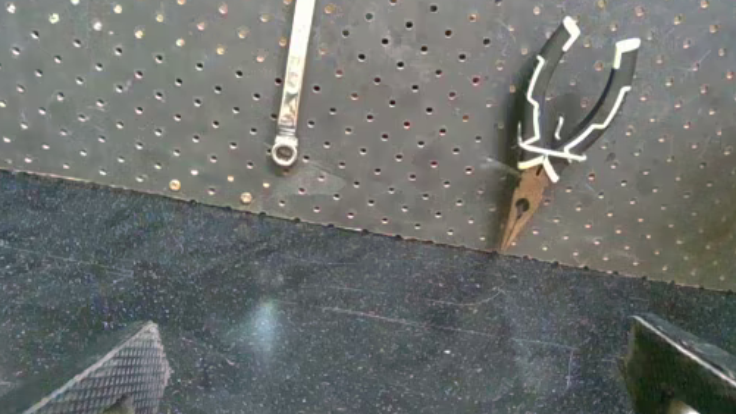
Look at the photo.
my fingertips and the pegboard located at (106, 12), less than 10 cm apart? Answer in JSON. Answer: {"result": false}
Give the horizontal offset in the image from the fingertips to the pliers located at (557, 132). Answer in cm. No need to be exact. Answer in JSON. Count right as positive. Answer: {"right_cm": 11}
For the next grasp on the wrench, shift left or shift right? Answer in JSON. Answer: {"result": "left"}
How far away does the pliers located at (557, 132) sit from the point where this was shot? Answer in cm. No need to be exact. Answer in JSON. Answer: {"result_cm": 33}
